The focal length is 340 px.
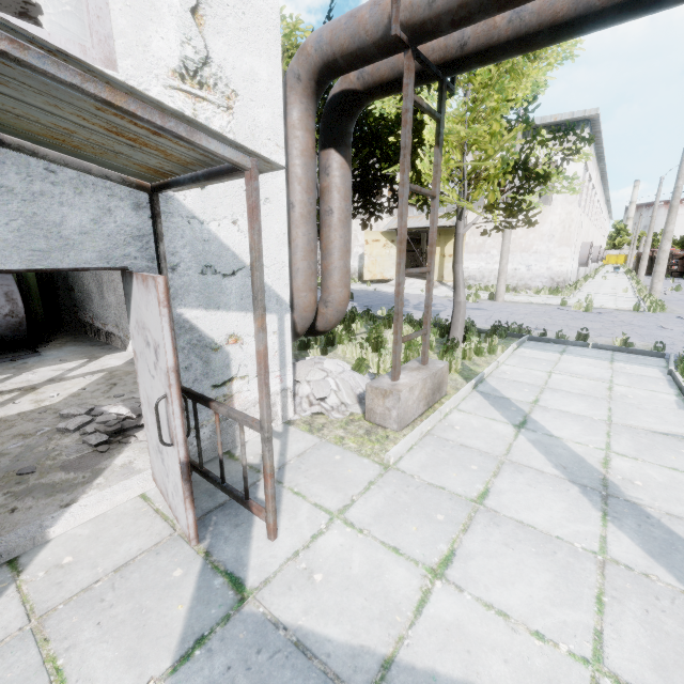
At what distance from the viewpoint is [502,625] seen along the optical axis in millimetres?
2299

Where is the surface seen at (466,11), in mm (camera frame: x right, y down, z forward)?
(1282, -3406, 3521)

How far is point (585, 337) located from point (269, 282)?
9.22 m

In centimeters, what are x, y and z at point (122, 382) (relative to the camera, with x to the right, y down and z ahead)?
(-409, 75, 638)

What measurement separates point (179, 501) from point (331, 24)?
5693 millimetres

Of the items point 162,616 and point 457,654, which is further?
point 162,616

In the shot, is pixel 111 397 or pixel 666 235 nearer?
pixel 111 397

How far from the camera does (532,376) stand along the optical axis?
7.00 metres

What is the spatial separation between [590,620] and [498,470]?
167 cm

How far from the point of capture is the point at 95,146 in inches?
93.4

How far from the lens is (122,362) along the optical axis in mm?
7500

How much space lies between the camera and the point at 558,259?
21516 mm

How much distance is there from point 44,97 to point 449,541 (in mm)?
4075

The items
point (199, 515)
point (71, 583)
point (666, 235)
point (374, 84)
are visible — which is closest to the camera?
point (71, 583)

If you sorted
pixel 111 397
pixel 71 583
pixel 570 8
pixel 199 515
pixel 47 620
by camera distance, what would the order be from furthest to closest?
1. pixel 111 397
2. pixel 570 8
3. pixel 199 515
4. pixel 71 583
5. pixel 47 620

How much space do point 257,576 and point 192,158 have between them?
10.3 ft

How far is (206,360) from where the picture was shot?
3.92 m

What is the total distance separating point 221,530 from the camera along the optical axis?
308 centimetres

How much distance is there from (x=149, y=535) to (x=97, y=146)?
313cm

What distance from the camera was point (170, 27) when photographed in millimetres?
3109

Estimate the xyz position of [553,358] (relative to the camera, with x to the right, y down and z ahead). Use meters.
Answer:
(5.08, 0.40, 8.23)

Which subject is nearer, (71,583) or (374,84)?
(71,583)

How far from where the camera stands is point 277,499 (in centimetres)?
347
